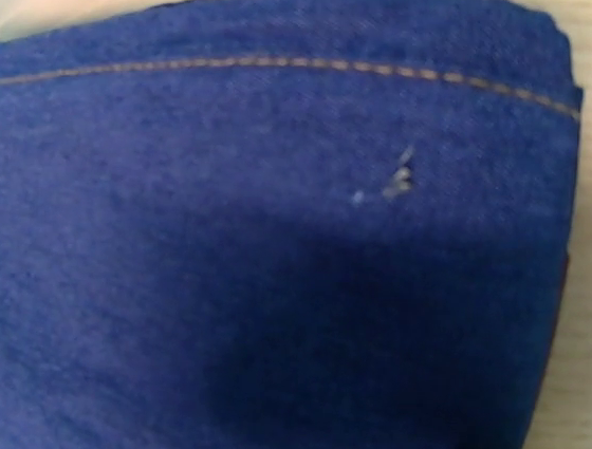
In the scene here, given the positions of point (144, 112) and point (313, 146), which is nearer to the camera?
point (313, 146)

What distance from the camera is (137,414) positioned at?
0.445 ft

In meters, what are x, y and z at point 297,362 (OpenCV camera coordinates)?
(0.001, 0.036, 0.113)

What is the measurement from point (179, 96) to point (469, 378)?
11.6 centimetres

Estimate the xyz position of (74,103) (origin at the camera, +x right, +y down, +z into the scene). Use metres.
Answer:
(-0.086, -0.050, 0.155)

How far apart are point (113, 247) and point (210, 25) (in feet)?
0.265

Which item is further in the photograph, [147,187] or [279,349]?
[147,187]

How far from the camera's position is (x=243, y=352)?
12.0cm

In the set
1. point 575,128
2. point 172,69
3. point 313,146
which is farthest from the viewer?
point 172,69

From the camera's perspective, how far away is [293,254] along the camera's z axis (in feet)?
0.381

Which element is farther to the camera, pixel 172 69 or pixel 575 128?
pixel 172 69

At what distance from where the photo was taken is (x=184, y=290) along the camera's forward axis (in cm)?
13.0

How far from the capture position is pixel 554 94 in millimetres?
91

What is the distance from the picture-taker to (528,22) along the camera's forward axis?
9.2 centimetres

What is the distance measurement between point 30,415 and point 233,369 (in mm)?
126

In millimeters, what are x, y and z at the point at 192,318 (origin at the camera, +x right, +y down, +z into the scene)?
(-30, 28, 128)

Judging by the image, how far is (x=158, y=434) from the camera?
5.15 inches

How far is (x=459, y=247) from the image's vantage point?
0.324 feet

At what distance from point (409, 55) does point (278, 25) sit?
0.127 ft

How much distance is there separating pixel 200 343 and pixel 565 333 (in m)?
0.102

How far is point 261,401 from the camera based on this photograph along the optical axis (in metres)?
0.117

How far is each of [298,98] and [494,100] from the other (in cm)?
5.2

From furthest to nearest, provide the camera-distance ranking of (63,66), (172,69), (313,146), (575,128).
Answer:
1. (63,66)
2. (172,69)
3. (313,146)
4. (575,128)
